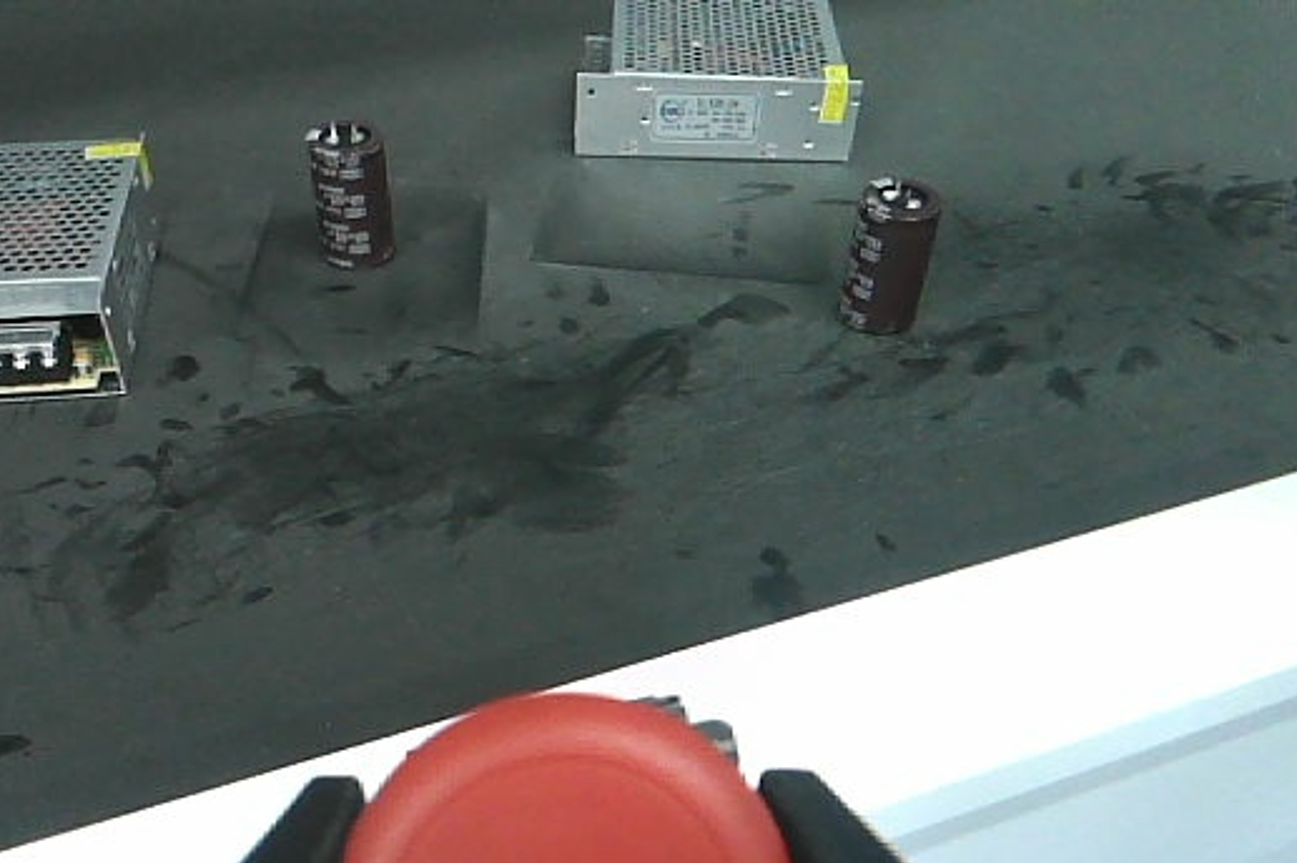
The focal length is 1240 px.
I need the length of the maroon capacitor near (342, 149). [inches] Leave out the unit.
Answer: 2.2
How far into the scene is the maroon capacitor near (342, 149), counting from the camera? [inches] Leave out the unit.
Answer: 19.0
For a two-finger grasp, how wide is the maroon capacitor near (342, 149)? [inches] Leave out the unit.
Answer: 1.2
